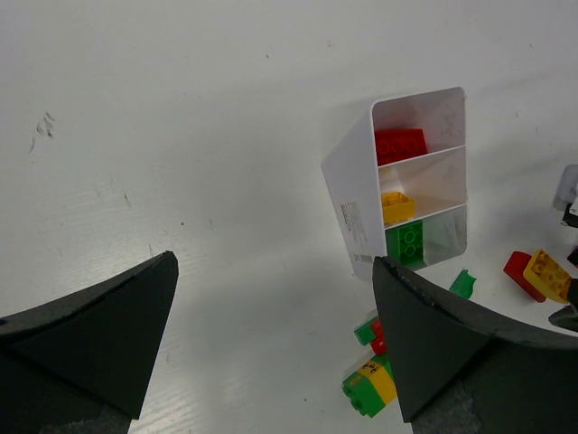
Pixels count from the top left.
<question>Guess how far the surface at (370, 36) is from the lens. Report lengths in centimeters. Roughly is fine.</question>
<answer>45cm</answer>
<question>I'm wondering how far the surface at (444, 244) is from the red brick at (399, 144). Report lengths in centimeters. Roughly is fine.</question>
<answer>12cm</answer>
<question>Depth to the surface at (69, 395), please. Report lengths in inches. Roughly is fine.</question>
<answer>3in</answer>
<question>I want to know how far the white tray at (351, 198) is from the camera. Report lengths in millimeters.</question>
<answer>349mm</answer>
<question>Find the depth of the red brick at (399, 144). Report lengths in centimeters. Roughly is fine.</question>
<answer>35cm</answer>
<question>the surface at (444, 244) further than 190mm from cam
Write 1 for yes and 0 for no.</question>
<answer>1</answer>
